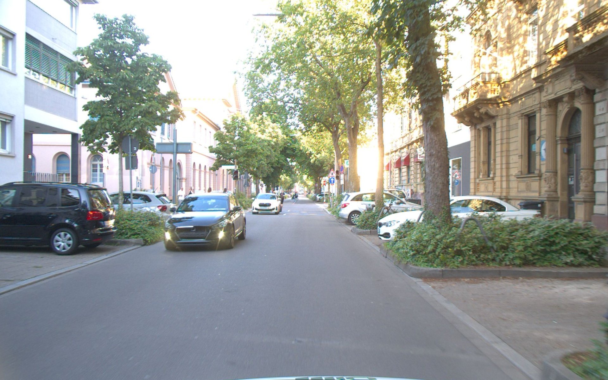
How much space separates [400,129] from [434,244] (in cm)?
3699

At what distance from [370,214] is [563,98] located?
7698mm

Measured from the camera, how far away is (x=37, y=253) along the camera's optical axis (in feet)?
40.6

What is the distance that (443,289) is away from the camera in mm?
8064

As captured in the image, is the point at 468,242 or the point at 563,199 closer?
the point at 468,242

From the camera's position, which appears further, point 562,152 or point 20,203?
point 562,152

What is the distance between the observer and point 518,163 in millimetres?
20620

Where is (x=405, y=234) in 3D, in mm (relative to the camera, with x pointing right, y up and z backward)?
(2234, -1044, -11803)

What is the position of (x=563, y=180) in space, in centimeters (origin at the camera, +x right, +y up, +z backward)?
(845, 19, -1699)

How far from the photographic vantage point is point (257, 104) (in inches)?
1437

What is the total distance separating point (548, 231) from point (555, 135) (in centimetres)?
852

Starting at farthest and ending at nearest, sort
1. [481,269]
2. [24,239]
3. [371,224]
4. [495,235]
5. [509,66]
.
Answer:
[509,66] → [371,224] → [24,239] → [495,235] → [481,269]

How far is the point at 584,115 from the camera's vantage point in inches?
594

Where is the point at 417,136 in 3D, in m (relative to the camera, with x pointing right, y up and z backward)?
(7.78, 3.48, -36.53)

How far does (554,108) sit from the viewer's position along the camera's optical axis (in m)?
17.2

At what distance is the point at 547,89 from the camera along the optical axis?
17298 millimetres

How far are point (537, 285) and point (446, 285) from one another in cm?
140

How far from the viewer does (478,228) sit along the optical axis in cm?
1050

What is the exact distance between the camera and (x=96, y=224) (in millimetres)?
12518

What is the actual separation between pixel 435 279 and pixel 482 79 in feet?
58.3

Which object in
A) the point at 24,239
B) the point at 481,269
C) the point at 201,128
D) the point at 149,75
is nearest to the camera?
the point at 481,269

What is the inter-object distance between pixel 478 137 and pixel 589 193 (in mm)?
10526

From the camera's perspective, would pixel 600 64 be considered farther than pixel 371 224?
No
